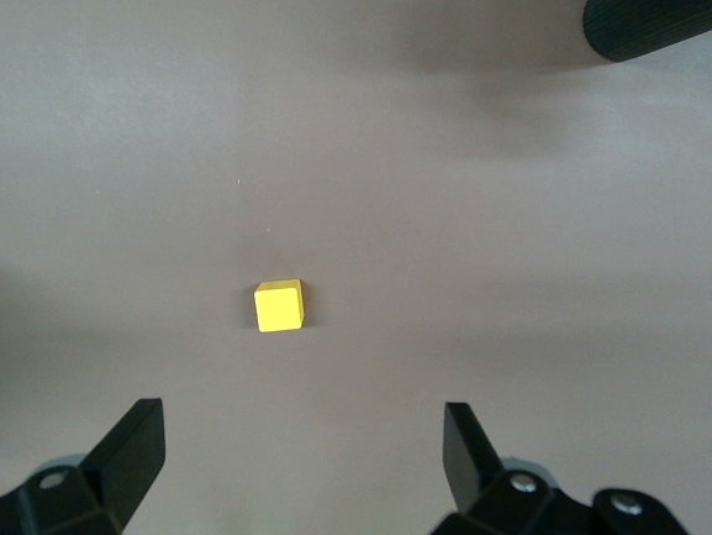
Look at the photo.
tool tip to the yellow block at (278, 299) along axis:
37.8 cm.
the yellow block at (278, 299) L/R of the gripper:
Left.
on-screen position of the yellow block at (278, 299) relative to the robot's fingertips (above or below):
Above.
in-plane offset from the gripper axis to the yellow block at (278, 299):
Left 5.6 cm / down 5.2 cm.
